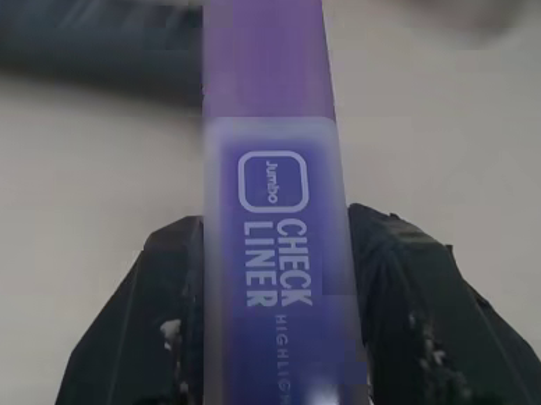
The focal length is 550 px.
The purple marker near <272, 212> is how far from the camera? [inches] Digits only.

3.5

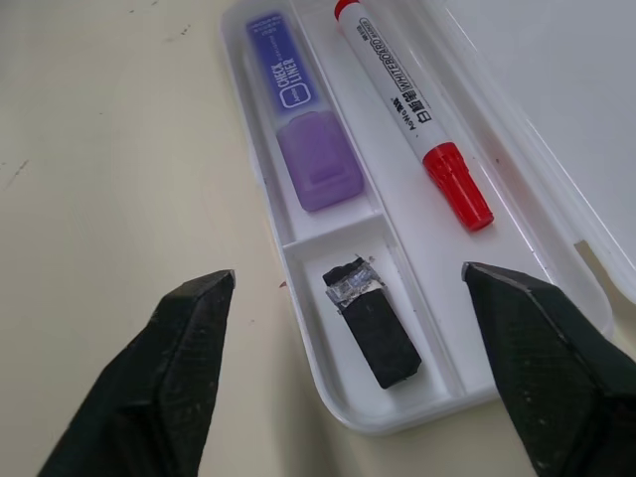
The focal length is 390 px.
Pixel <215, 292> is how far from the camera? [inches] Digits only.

3.5

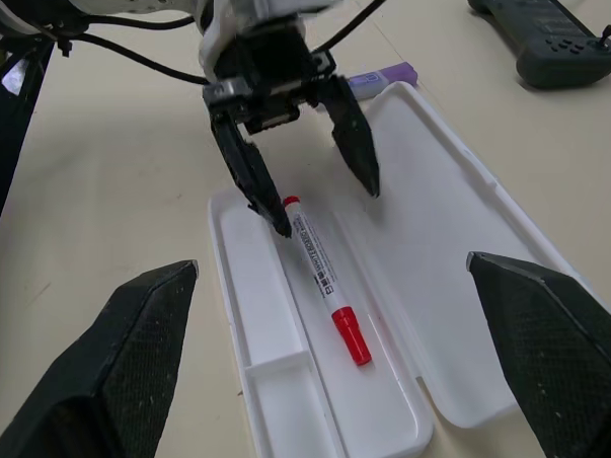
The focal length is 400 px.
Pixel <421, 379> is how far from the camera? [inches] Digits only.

8.8

